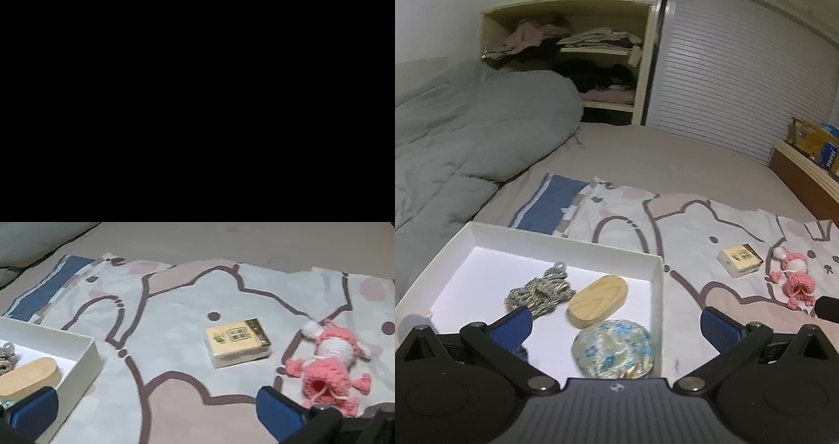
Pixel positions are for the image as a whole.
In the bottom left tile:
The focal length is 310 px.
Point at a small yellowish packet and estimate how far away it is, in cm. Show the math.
Position in the image: (237, 349)
Endpoints: (207, 349), (267, 337)
Size in the image = sqrt((267 - 207)^2 + (349 - 337)^2) = 61 px
Physical size: about 7.5 cm
Distance = focal length * physical size / size in the image = 310 * 7.5 / 61 = 38.1 cm
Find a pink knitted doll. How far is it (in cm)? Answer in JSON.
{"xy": [329, 371], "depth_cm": 27.2}
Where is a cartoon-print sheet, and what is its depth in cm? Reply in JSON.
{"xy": [174, 357], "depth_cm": 38.6}
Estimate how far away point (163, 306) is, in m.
0.479
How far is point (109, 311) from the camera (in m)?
0.497
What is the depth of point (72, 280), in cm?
55.4
